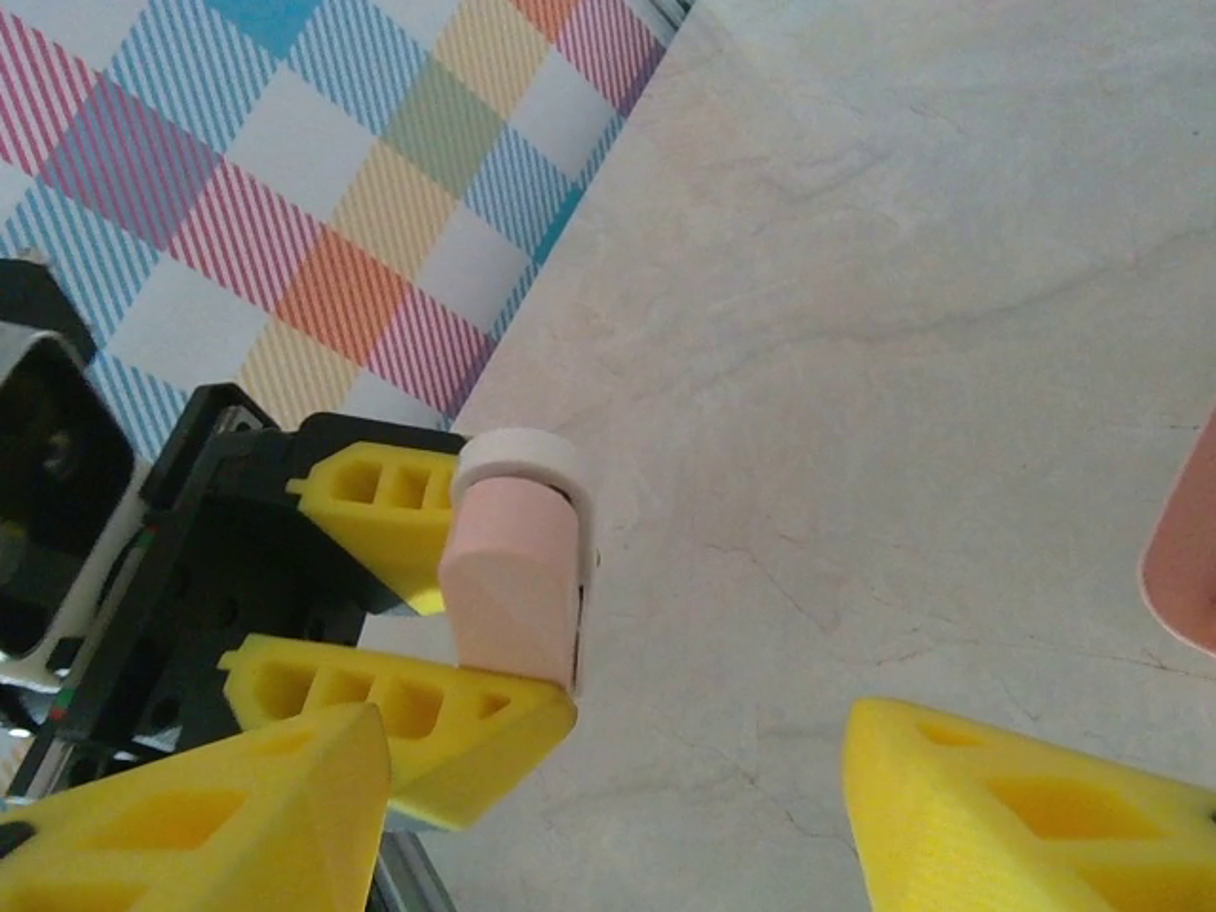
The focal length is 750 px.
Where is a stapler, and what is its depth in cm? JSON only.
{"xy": [517, 570], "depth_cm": 12.2}
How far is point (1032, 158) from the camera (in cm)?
33.6
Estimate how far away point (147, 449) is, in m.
0.583
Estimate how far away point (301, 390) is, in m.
0.637
